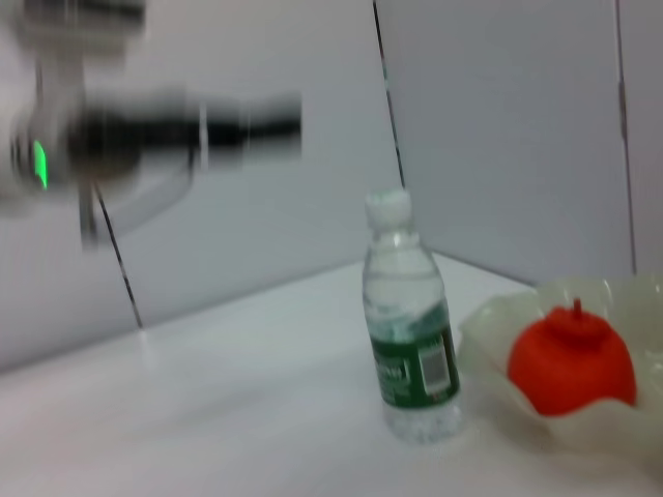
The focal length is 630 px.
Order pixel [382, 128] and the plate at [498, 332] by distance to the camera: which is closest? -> The plate at [498, 332].
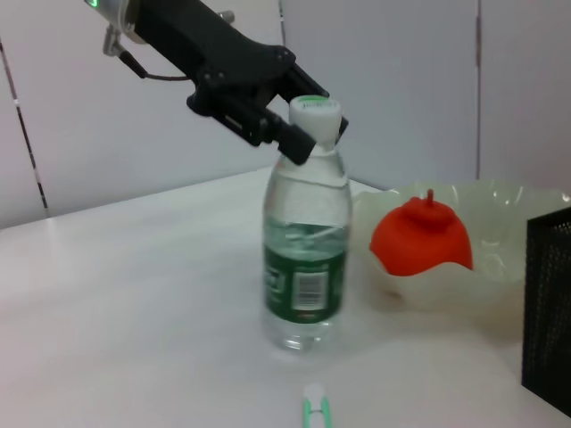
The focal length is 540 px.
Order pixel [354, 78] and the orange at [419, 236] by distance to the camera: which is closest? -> The orange at [419, 236].
